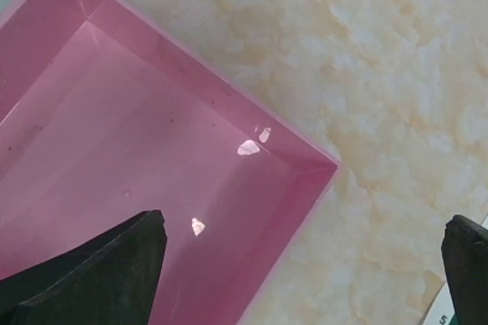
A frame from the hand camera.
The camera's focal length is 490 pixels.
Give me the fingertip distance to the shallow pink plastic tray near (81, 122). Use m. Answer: From the fingertips, the distance to the shallow pink plastic tray near (81, 122) comes to 0.187 m.
